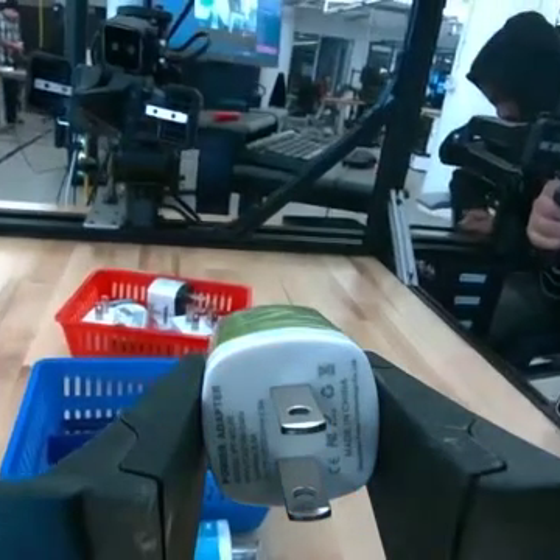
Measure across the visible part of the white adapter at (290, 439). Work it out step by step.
Real span: about 3.0 cm
Edge pixels: (290, 327), (290, 518)
Span in the image = 518 - 327 = 191 px
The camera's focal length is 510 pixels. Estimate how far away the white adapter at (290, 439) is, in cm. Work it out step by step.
Distance = focal length * real span / span in the image = 510 * 3.0 / 191 = 8.0 cm
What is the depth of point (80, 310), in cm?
41.9
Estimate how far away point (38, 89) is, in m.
0.551
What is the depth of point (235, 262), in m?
0.702
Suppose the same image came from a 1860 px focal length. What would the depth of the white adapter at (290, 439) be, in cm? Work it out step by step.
Distance = focal length * real span / span in the image = 1860 * 3.0 / 191 = 29.2 cm
